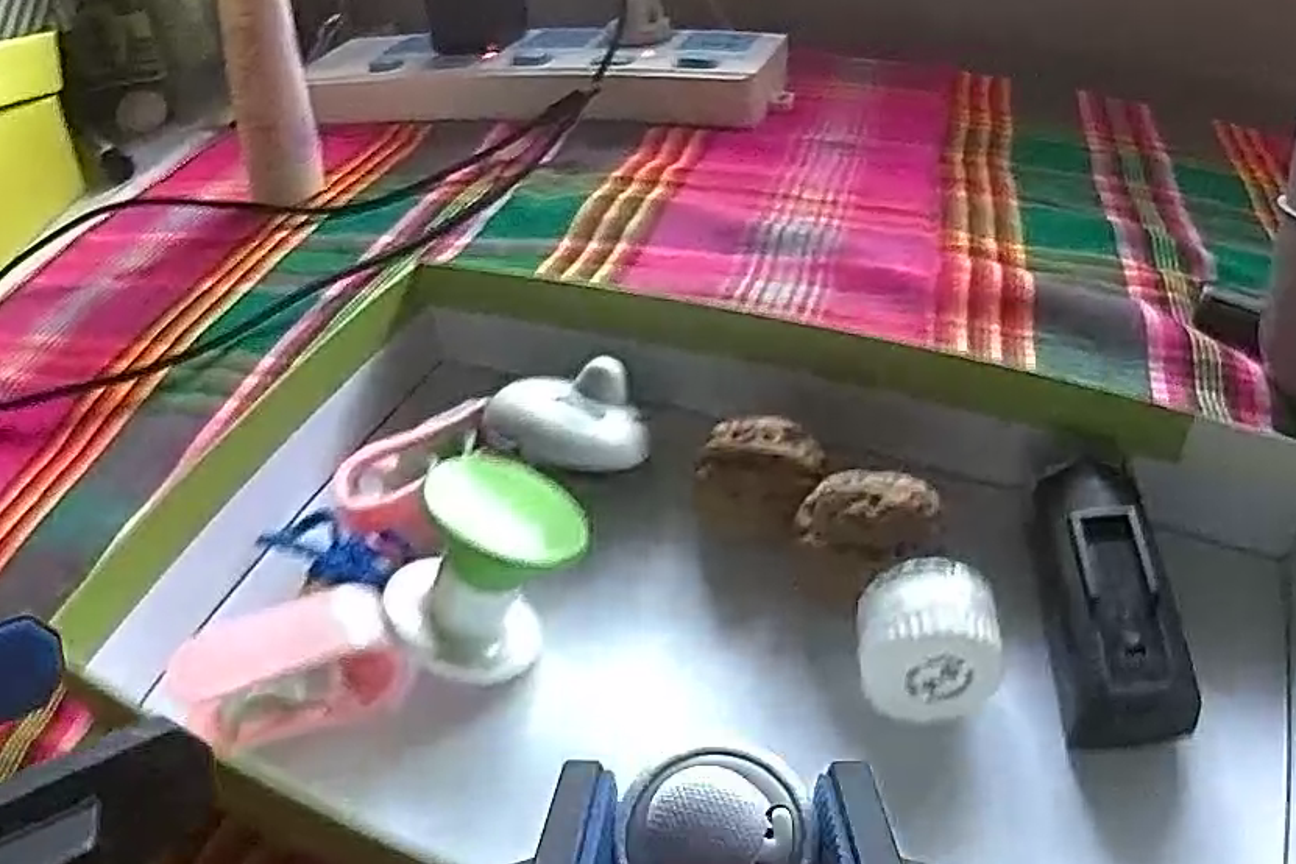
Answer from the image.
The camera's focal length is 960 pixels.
### From the viewpoint of someone facing the lens, which side is the white cap at pixel (931, 655) on when compared to the power strip, right or left?
left

### Tracing a straight line with your finger from the white cap at pixel (931, 655) toward the power strip, do you move right or left?
left

### If a flash went off at the camera, which object would its light reach last, the power strip or the white cap at pixel (931, 655)?
the power strip

### Sorting objects by depth in ascending order, with depth measured from the camera, which comes last, the white cap at pixel (931, 655) or the power strip?
the power strip

